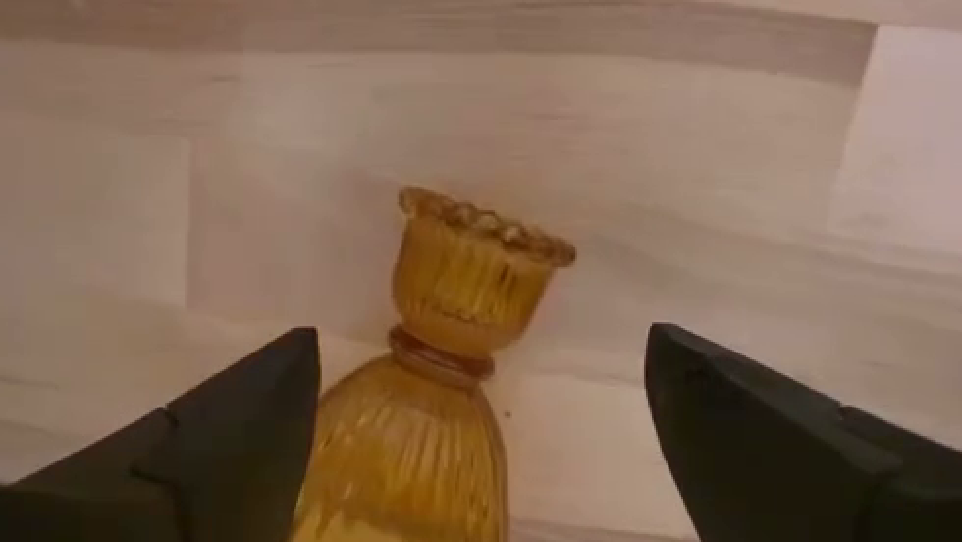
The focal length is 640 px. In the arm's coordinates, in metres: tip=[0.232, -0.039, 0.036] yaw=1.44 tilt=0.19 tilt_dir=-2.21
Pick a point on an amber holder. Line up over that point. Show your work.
Amber holder: at (432, 399)
Where the gripper would land: (497, 299)
Error right in the image ≈ -0.013 m
Error up in the image ≈ -0.022 m
Image right, in the arm's axes = (cos(yaw), sin(yaw)) = (cos(1.44), sin(1.44)) = (0.130, 0.991)
Image up, in the arm's axes = (-sin(yaw), cos(yaw)) = (-0.991, 0.130)
Move = error right × image right + error up × image up = -0.013 × (0.130, 0.991) + (-0.022) × (-0.991, 0.130) = (0.020, -0.016) m
New position = tip + move = (0.232, -0.039) + (0.020, -0.016) = (0.252, -0.055) m
Distance to move = √(0.020² + (-0.016)²) = 0.026 m
Lined up before the move (within 0.02 m)? 0.026 ≥ 0.02, so no
